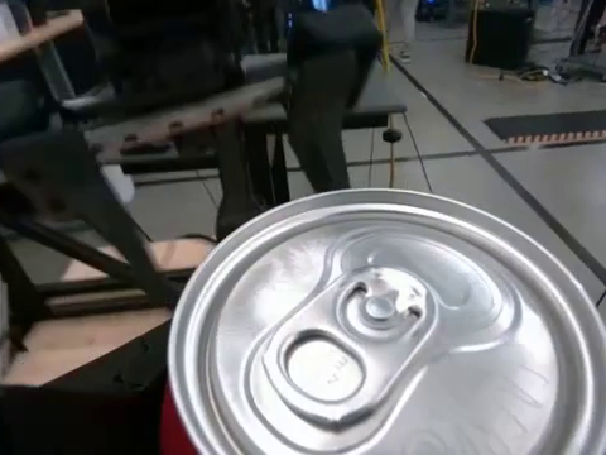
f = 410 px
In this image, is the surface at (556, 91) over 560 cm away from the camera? no
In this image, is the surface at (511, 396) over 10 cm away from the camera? no
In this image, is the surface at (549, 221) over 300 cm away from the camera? no
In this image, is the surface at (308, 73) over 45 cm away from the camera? no
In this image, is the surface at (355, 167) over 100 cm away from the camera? yes
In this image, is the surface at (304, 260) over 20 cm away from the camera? no
